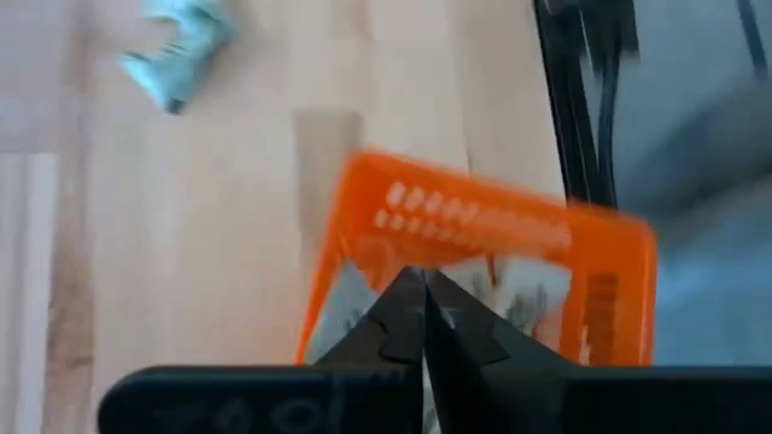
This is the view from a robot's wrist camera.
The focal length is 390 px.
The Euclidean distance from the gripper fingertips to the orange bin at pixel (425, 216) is 0.047 m.
